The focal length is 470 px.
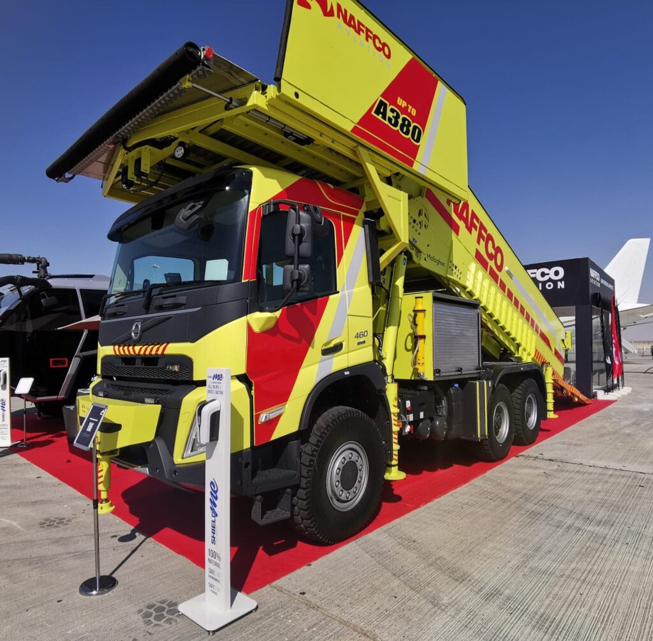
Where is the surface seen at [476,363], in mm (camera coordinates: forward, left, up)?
(5656, -1786, -518)

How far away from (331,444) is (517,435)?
4.45 metres

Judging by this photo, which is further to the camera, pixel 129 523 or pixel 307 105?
pixel 129 523

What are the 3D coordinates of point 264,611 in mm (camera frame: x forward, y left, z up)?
(2742, 360, -1687)

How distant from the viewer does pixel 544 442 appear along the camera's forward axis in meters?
7.45

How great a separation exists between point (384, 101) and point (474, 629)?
392 centimetres

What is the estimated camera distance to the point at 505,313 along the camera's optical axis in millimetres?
6828

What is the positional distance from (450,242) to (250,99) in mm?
3204

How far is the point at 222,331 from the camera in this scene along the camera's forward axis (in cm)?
297

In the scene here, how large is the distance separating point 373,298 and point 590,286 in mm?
9959

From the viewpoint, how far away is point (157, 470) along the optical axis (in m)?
3.02

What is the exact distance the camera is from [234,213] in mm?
3244

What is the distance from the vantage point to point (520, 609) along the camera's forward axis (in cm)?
278

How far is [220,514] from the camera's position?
8.75 feet

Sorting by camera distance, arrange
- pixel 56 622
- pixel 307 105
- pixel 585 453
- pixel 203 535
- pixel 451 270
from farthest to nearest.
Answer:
pixel 585 453, pixel 451 270, pixel 203 535, pixel 307 105, pixel 56 622

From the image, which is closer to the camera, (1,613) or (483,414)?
(1,613)

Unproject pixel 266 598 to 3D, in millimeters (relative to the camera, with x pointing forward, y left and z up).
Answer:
(2883, 363, -1692)

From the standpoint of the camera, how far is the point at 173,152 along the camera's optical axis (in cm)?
386

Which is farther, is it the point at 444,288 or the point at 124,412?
the point at 444,288

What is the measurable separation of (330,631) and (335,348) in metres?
1.87

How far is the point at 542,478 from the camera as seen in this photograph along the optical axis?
5.45m

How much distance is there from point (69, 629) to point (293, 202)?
9.61ft

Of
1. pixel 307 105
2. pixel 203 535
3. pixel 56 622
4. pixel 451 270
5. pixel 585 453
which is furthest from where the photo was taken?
pixel 585 453
